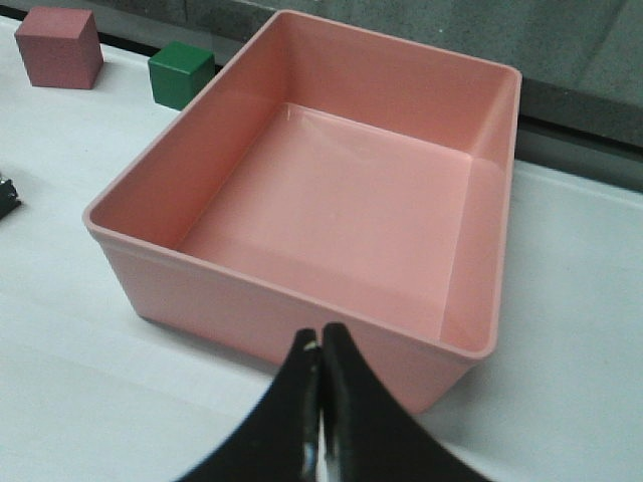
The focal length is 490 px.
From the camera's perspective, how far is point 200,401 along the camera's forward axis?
1.054ft

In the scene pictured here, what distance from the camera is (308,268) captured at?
0.400m

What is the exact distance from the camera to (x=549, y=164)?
1.761ft

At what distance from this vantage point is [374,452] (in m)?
0.066

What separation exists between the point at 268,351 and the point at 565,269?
10.88 inches

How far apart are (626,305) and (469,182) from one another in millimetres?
172

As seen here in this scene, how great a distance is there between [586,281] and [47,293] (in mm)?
433

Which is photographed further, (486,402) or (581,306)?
(581,306)

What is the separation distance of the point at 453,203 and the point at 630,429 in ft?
0.740

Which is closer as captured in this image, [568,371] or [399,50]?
[568,371]

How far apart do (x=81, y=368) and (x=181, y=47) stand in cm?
33.7

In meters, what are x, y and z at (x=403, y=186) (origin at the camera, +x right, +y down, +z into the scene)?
(0.083, -0.042, 0.482)

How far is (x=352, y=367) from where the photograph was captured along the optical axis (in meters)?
0.092

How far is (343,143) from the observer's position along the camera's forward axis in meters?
0.517

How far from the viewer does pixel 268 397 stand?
0.083 m

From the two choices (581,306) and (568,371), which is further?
(581,306)

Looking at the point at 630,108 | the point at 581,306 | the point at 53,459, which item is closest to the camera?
the point at 53,459

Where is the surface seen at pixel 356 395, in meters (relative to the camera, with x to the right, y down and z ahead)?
(0.006, 0.027, 0.082)

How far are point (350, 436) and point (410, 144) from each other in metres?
0.482

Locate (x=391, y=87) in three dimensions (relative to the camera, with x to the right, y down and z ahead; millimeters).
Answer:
(74, -143, 502)

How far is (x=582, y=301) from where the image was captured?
1.362 ft

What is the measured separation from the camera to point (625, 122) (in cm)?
46.7

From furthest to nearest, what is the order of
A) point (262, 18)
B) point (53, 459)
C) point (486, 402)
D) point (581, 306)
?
1. point (262, 18)
2. point (581, 306)
3. point (486, 402)
4. point (53, 459)
